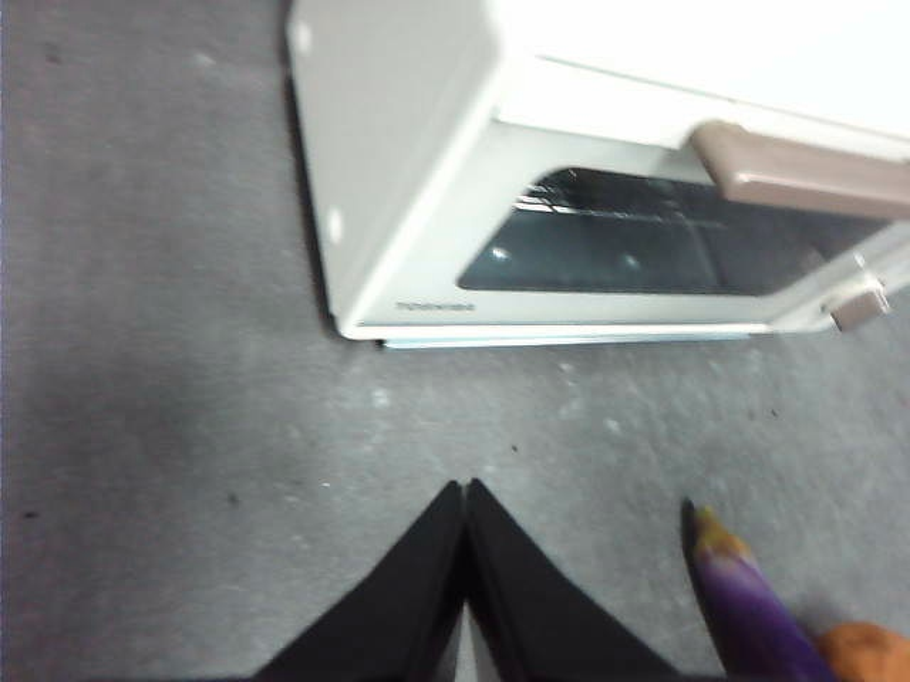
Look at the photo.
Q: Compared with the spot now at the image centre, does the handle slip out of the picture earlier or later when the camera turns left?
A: earlier
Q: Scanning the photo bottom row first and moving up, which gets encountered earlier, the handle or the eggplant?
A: the eggplant
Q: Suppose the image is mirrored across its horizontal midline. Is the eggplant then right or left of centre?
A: right
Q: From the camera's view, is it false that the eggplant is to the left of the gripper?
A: yes
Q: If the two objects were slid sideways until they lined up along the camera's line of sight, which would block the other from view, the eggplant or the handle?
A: the handle
